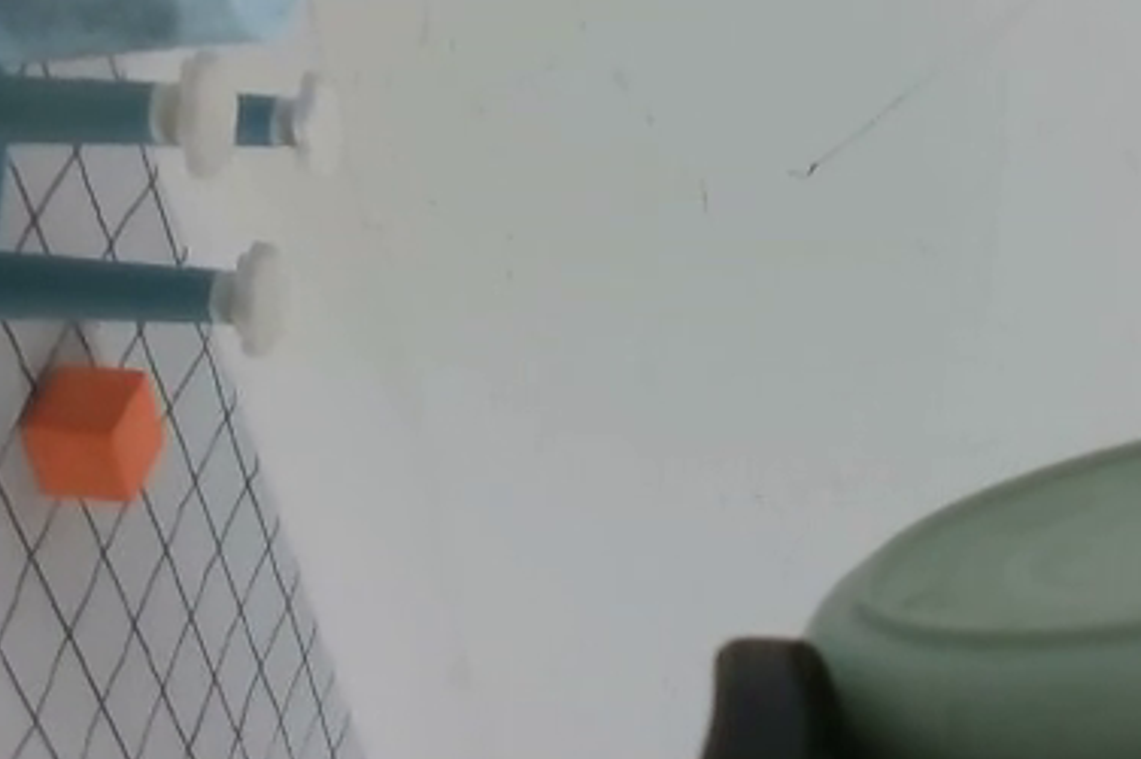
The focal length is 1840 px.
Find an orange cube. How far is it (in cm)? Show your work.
Location: (89, 426)
Endpoints: (22, 429), (161, 437)
Size in the image = sqrt((161 - 22)^2 + (437 - 429)^2) = 139 px
Real size ≈ 5.4 cm
Distance = focal length * real size / size in the image = 1840 * 5.4 / 139 = 71.5 cm
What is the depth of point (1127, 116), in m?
0.685
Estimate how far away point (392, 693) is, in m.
1.015
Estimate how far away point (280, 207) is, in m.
0.779
